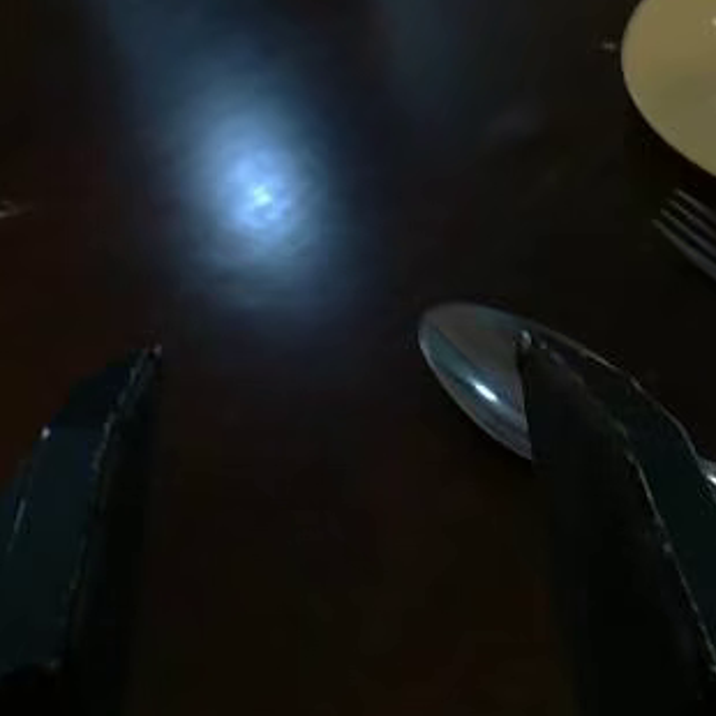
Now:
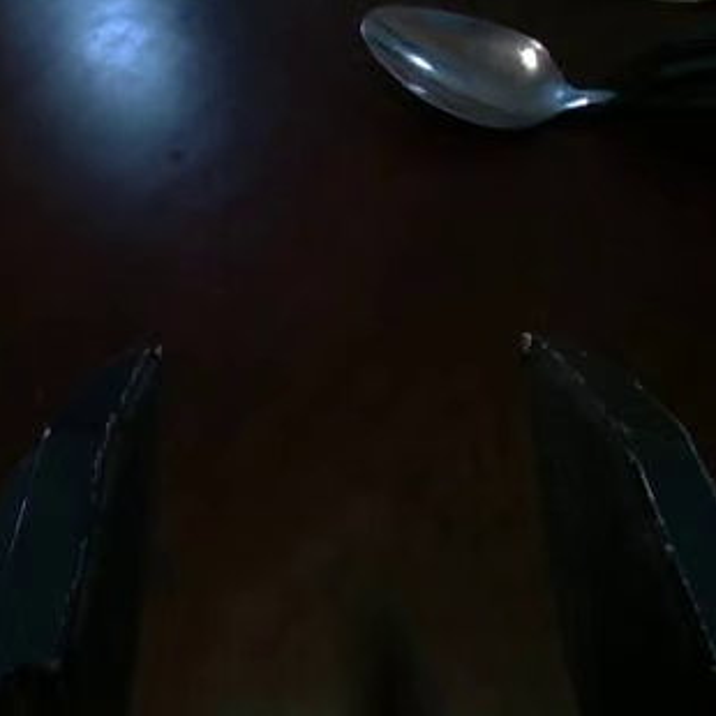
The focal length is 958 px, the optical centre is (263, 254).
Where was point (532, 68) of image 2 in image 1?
hidden
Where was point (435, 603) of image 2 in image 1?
out of view
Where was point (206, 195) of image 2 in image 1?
[252, 459]
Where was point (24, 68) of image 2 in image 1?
[107, 291]
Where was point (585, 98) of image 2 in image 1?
hidden
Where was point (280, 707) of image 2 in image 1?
out of view
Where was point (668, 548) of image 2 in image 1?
on the gripper
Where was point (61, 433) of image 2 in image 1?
on the gripper
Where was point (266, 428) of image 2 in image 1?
out of view
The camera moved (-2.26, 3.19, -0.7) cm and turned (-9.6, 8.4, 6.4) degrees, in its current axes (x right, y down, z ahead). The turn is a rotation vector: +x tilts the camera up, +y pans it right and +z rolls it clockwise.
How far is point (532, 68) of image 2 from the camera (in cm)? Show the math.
In image 1: hidden, so can't triangulate
Depth ≈ 26.3 cm
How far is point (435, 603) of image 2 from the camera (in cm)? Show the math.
In image 1: out of view, so can't triangulate
Depth ≈ 19.3 cm
